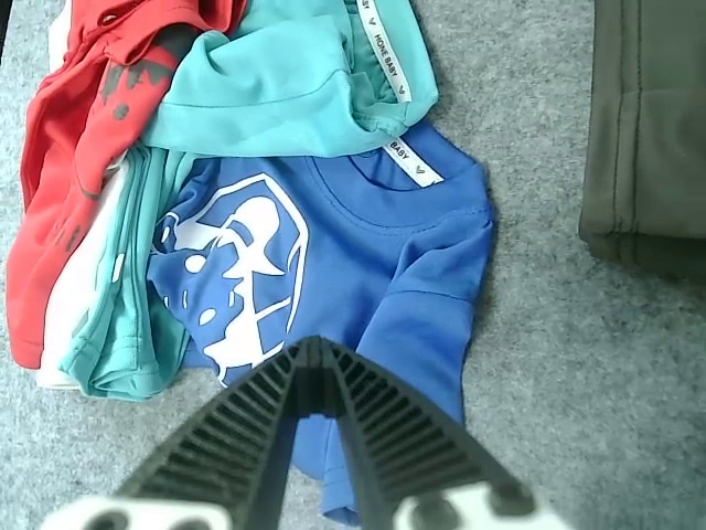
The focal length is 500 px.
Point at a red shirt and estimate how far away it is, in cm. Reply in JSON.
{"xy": [89, 110], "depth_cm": 30.0}
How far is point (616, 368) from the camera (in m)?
0.22
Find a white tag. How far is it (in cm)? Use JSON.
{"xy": [405, 93], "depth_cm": 26.8}
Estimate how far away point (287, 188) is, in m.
0.28
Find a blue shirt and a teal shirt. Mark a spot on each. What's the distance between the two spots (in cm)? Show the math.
Blue shirt: pixel (359, 251), depth ≈ 26.2 cm
Teal shirt: pixel (300, 85), depth ≈ 25.6 cm
Difference in the image plane ≈ 9.0 cm
Depth difference = 26.2 − 25.6 = 0.6 cm
Distance = √(difference in the image plane² + depth difference²) = √(9.0² + 0.6²) = 9.0 cm
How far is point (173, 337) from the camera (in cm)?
29.1
